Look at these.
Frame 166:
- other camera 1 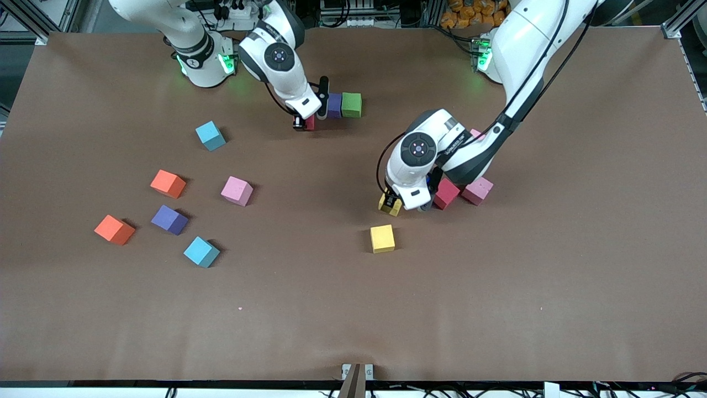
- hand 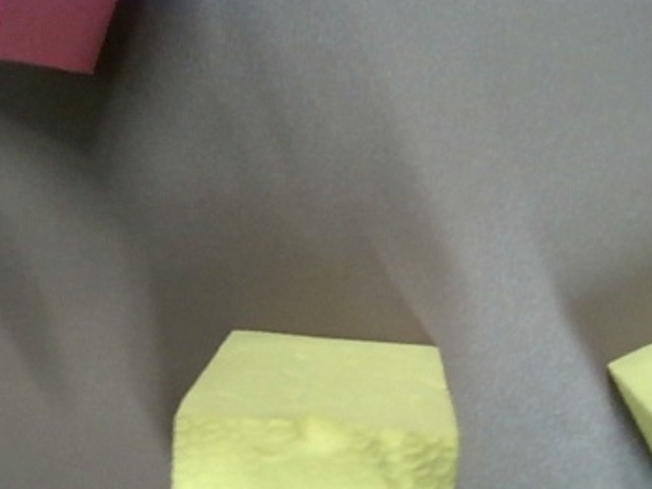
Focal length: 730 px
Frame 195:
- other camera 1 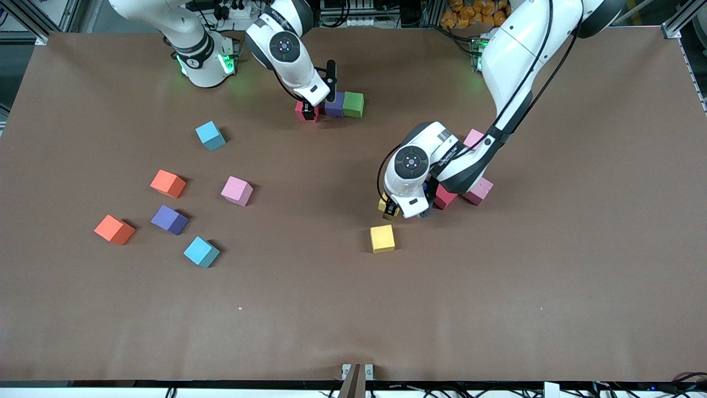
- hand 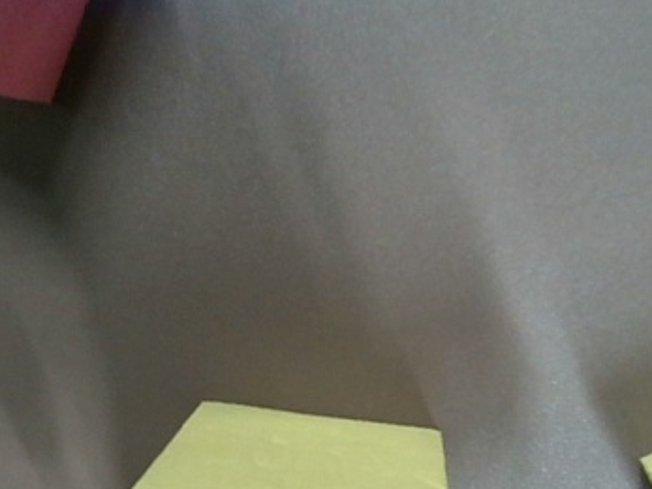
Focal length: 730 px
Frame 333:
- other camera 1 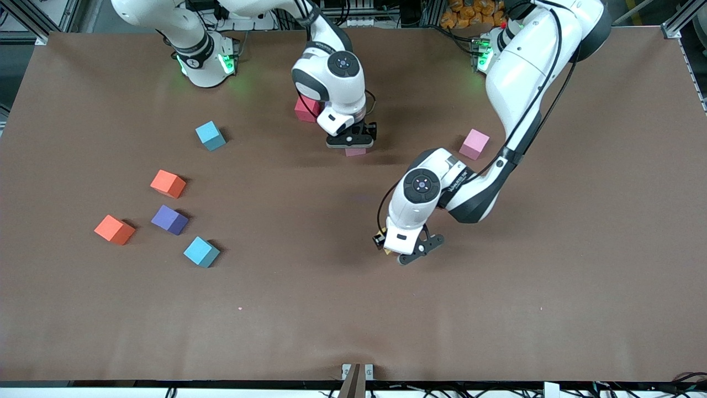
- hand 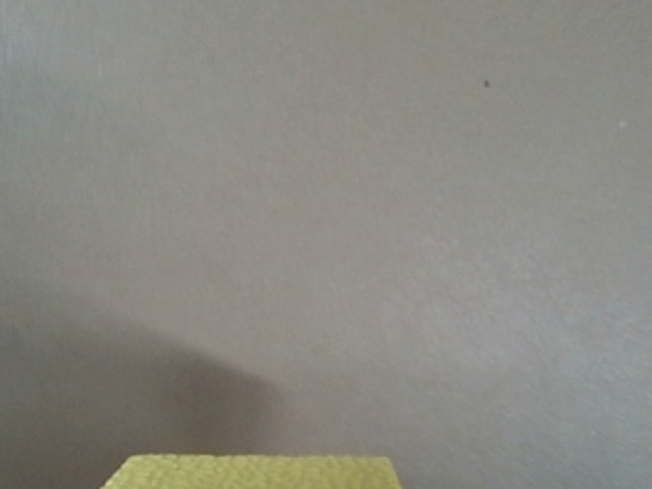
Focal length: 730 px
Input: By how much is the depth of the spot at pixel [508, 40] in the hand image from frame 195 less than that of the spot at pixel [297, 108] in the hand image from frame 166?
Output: 3.5 cm.
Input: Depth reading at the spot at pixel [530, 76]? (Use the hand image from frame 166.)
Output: 19.3 cm.
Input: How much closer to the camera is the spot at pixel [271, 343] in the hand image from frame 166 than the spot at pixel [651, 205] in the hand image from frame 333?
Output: 3.4 cm.
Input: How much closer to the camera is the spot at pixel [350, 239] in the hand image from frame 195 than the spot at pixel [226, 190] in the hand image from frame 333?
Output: 4.3 cm.
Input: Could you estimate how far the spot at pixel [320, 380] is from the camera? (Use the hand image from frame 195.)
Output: 17.3 cm.
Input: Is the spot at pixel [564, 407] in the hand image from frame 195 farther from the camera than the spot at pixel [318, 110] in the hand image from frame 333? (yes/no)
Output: No.
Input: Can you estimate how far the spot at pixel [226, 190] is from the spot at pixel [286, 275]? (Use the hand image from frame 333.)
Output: 3.0 cm.
